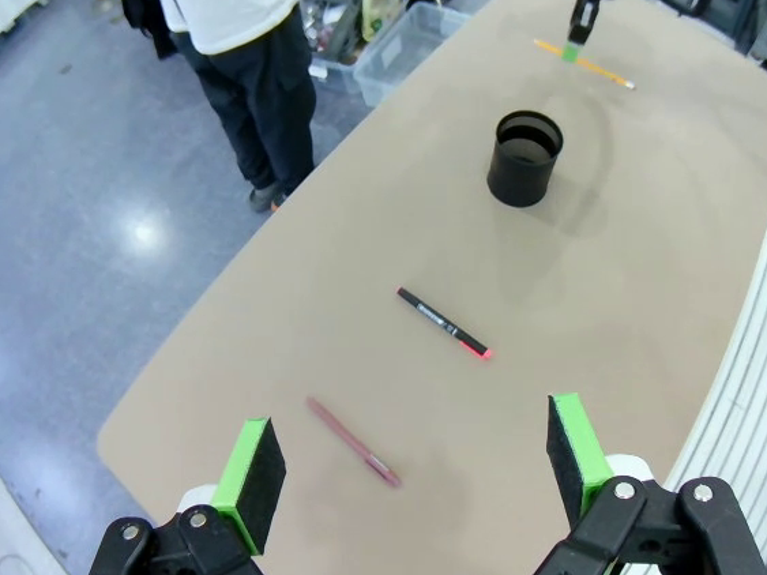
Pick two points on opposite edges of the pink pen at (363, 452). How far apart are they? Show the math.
True size ≈ 14.4 cm
Edge pixels: (307, 399), (399, 486)
Size in pixels = sqrt((399 - 307)^2 + (486 - 399)^2) = 127 px
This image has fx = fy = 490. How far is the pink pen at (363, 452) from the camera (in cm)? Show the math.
Depth = focal length * true size / size in pixels = 490 * 14.4 / 127 = 55.6 cm
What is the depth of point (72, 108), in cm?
206.7
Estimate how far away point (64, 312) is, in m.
1.642
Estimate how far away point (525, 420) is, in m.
0.536
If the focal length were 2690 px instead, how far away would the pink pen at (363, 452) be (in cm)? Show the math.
Depth = focal length * true size / size in pixels = 2690 * 14.4 / 127 = 305.0 cm
